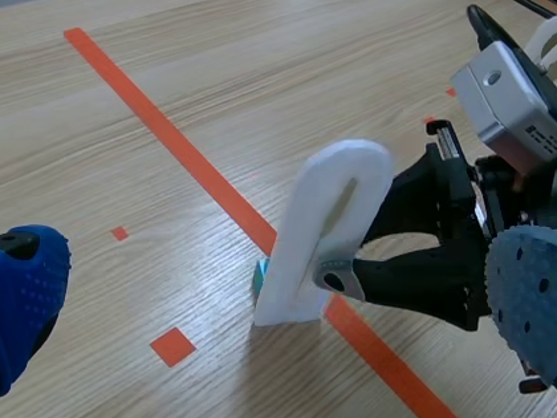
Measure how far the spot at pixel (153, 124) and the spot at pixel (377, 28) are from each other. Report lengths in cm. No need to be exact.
30cm.
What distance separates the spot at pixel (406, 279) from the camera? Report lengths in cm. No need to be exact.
25cm.
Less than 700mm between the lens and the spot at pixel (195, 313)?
Yes.
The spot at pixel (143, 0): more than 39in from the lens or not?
No.
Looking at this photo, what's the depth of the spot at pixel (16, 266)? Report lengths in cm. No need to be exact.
9cm.
